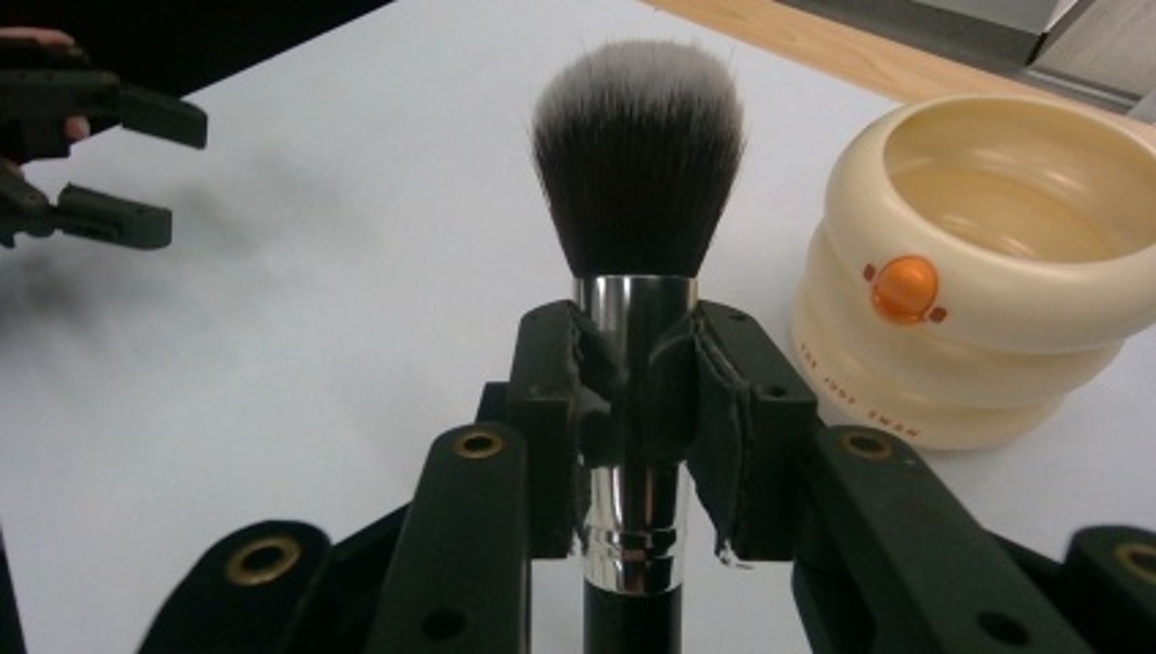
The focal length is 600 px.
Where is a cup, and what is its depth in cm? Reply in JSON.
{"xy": [977, 295], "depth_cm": 16.3}
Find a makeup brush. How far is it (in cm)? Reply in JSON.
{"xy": [639, 113], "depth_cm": 8.8}
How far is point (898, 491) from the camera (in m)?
0.06
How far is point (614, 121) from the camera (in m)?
0.09
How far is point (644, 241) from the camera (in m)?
0.09
